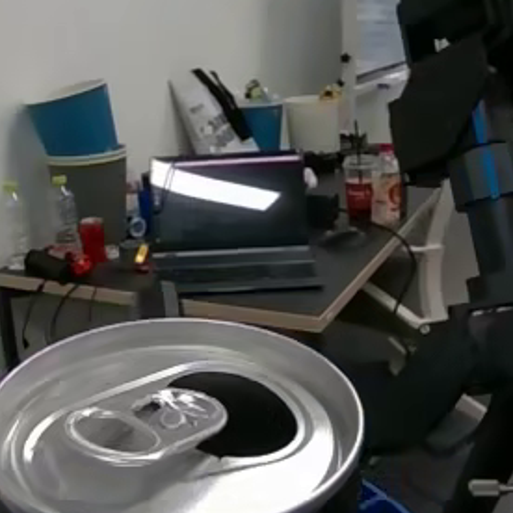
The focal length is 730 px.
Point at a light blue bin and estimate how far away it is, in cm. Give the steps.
Pixel: (75, 119)
Endpoints: (36, 128), (113, 114)
Span in pixels = sqrt((113 - 36)**2 + (128 - 114)**2) = 78 px
Actual span ~ 18.6 cm
Depth = focal length * actual span / span in pixels = 730 * 18.6 / 78 = 174.1 cm
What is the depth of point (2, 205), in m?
1.698
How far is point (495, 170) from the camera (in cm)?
36.8
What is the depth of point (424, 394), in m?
0.358
